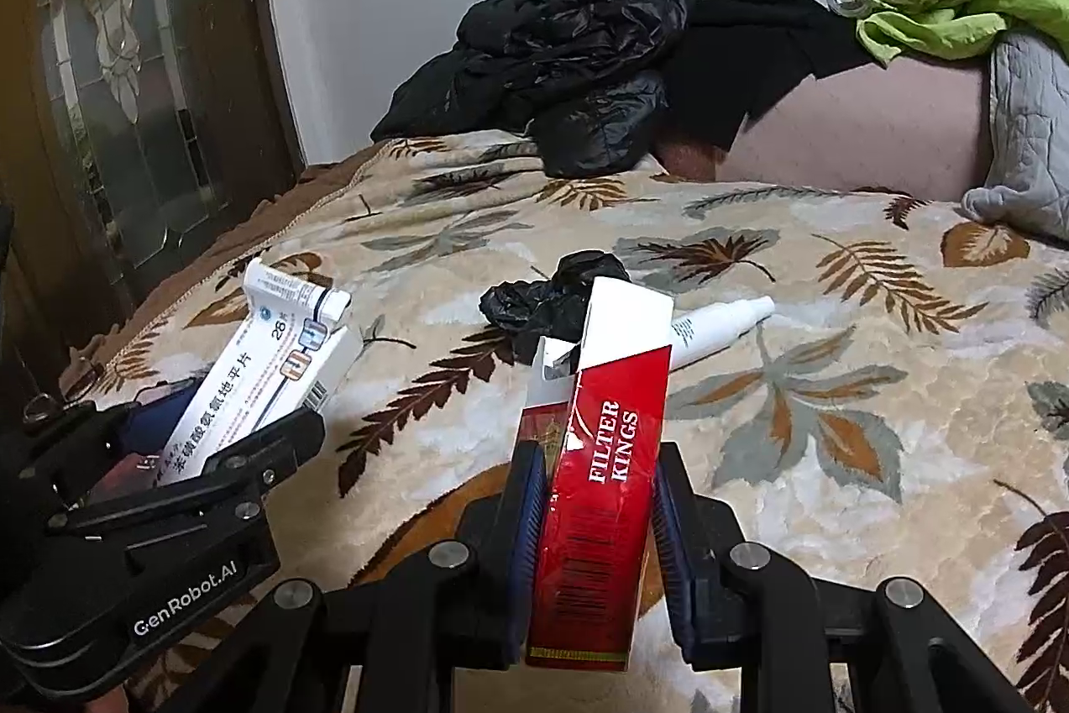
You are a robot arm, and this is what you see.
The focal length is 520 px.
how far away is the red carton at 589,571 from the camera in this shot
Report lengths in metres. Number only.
0.098
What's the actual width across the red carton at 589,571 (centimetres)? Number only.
2.1
